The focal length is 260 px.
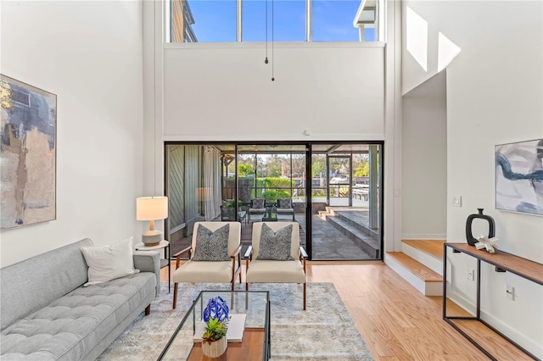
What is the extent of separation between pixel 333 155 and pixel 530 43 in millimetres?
2841

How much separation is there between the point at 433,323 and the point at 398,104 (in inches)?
136

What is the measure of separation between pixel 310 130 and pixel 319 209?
1446mm

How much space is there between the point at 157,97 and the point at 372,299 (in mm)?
4612

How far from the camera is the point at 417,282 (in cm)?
356

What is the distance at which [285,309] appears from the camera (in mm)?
2965

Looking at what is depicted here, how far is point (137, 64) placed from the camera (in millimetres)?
4496

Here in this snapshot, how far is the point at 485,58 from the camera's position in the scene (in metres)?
2.75

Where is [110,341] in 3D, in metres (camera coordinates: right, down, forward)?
(-1.31, 1.31, 2.14)

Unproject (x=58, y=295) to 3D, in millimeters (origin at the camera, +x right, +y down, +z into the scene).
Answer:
(-1878, 1012, 2322)

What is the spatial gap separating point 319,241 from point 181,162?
292 centimetres

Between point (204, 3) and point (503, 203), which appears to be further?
point (204, 3)

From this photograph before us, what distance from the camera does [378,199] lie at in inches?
189

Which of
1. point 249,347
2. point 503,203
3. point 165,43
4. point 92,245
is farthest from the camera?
point 165,43

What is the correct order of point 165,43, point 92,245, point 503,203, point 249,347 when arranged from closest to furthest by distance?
point 249,347
point 503,203
point 92,245
point 165,43

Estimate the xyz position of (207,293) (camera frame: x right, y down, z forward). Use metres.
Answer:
(-0.62, 1.09, 2.54)

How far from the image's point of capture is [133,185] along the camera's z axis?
4.39 meters

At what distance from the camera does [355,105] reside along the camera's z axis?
4664mm

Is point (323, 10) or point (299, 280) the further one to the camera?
point (323, 10)

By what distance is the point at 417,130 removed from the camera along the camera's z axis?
469 cm

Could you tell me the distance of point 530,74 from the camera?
89.1 inches

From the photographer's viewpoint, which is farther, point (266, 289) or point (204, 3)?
point (204, 3)

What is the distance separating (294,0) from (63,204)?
4.93 m
